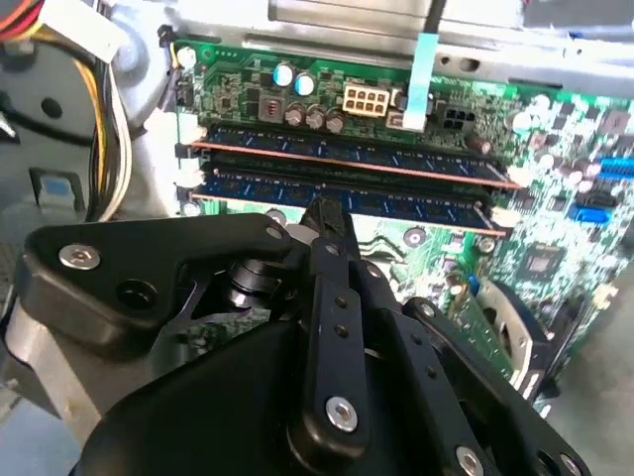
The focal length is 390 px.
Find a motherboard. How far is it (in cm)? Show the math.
Pixel: (472, 198)
Edges: (192, 189), (620, 244)
Size in the image = √((620 − 192)² + (244 − 189)²) = 432 px
True size ≈ 22.2 cm
Distance = focal length × true size ÷ size in the image = 390 × 22.2 ÷ 432 = 20.0 cm
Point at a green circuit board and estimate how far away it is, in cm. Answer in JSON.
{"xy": [556, 257], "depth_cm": 21.2}
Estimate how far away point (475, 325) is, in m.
0.194
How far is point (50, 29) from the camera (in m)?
0.155
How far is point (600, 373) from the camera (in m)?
0.226
